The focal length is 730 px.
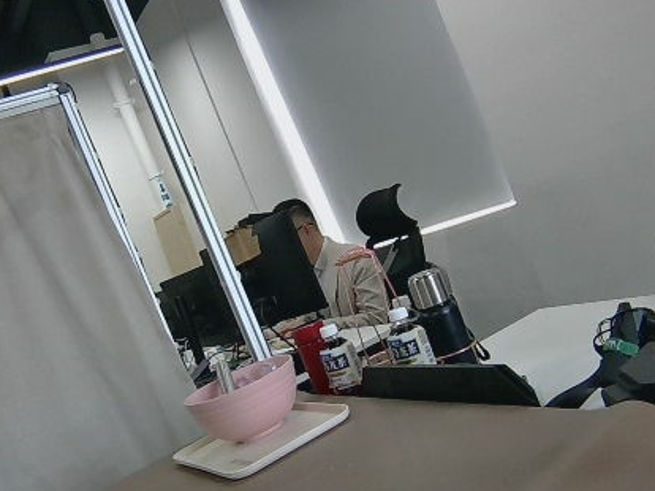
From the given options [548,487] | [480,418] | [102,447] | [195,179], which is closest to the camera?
[548,487]

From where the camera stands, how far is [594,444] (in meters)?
0.69

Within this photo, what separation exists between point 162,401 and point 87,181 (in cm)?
66.9

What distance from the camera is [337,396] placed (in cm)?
127.7

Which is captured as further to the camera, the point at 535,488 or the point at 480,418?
the point at 480,418

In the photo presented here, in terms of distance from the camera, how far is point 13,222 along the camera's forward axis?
196.4 centimetres

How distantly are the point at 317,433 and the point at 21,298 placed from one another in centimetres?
118.8

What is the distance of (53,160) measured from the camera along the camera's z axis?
80.99 inches

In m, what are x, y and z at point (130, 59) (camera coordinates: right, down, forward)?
(-0.403, -0.380, 1.495)

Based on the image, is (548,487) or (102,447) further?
(102,447)

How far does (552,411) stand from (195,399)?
0.67m

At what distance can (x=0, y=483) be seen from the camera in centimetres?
180.4

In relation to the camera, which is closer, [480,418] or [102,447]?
[480,418]

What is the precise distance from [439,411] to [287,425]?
0.32 metres

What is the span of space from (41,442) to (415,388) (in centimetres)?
122.7

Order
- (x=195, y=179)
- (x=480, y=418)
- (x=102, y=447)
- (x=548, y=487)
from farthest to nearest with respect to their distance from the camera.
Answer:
(x=102, y=447) → (x=195, y=179) → (x=480, y=418) → (x=548, y=487)

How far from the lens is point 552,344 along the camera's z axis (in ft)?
4.82

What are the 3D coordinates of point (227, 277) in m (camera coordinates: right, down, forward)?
(-0.207, 0.067, 1.494)

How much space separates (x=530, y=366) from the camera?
1.36 meters

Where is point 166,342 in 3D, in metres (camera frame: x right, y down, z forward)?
(-0.466, 0.282, 2.090)

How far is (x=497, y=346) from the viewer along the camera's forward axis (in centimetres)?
164.0

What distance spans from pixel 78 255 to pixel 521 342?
1.21m

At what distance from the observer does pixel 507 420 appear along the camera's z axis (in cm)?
84.2
